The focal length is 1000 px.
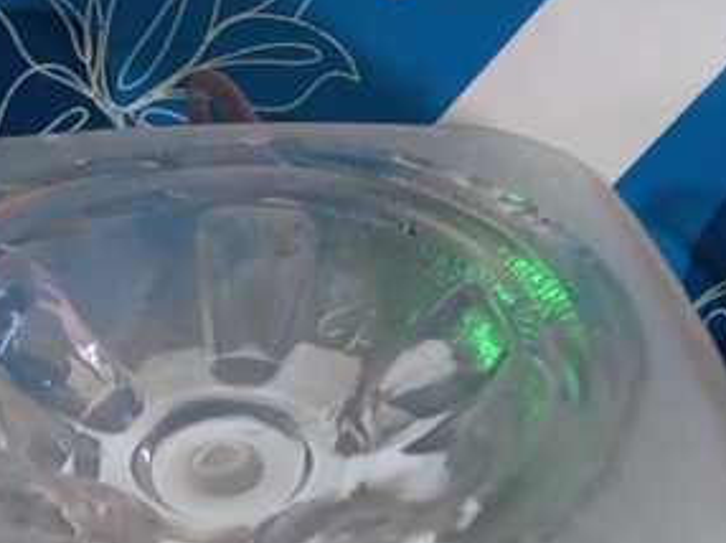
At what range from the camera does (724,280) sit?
2.479 feet

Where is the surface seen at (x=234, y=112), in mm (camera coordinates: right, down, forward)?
(-84, -101, 649)

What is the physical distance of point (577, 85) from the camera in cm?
69.6

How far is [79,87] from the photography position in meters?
0.623

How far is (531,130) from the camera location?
0.697m

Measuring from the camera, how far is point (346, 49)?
0.656 m

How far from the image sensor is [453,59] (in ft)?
2.209

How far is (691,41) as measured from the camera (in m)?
0.706

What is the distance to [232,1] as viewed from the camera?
633mm

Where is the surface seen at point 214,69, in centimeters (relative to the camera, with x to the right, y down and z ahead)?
(-9.5, -12.7, 64.0)

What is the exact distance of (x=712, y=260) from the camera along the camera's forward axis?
74.9 centimetres

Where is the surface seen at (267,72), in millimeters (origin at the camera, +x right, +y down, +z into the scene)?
(-62, -126, 649)
